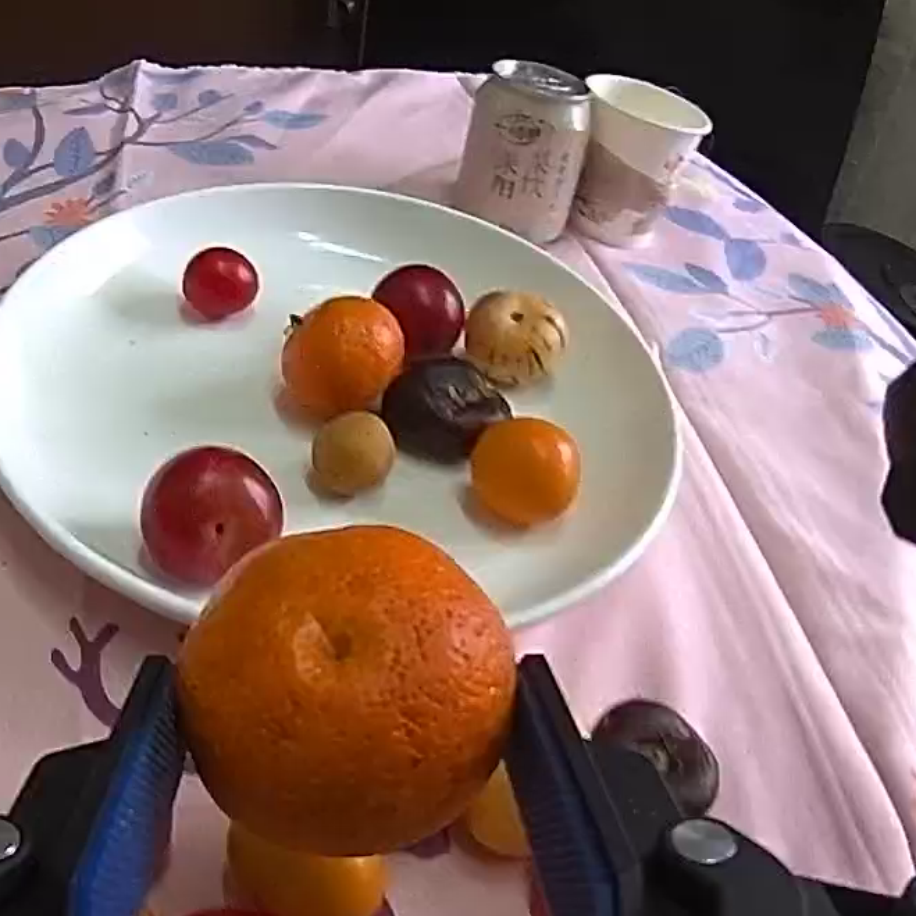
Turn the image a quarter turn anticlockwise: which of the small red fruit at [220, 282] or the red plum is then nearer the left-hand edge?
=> the small red fruit
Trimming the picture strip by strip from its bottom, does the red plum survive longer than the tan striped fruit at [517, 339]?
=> no
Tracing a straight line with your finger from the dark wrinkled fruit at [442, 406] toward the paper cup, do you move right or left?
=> right
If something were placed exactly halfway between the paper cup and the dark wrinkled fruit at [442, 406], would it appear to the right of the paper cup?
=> no
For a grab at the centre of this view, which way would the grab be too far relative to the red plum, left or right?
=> right
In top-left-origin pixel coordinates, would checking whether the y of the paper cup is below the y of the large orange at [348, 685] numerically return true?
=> yes
